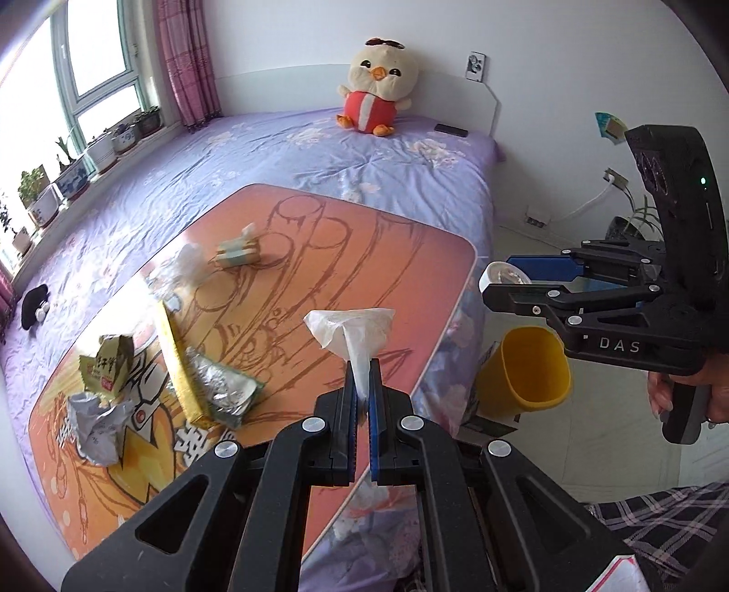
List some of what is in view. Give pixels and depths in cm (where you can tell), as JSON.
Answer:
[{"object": "foil wrapper", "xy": [98, 421]}, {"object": "black phone", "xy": [451, 131], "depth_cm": 110.8}, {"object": "yellow box", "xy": [180, 364], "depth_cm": 18.4}, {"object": "white crumpled tissue", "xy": [360, 333]}, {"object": "yellow bin", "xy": [524, 378], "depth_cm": 74.8}, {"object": "purple bed", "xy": [365, 169], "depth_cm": 93.1}]

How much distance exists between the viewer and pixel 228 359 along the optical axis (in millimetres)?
214

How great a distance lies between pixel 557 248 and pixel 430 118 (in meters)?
1.069

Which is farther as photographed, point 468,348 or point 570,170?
point 570,170

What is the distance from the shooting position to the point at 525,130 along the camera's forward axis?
1014mm

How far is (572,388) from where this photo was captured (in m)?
0.894

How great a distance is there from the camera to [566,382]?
0.554 metres

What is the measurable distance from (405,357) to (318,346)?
6.9 centimetres

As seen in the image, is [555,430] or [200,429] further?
[555,430]

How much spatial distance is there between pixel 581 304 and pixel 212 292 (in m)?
0.310

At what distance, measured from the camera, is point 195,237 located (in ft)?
1.107

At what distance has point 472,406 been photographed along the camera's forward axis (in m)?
0.803

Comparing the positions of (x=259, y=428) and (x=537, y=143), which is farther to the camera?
(x=537, y=143)

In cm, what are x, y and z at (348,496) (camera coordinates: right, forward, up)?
(-0.9, 14.8, -12.7)

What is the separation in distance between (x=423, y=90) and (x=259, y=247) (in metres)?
1.310

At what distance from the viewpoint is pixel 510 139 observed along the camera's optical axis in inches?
42.72

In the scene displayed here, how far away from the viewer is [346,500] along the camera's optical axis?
146mm

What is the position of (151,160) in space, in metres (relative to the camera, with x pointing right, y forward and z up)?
(-1.319, 1.203, 0.867)
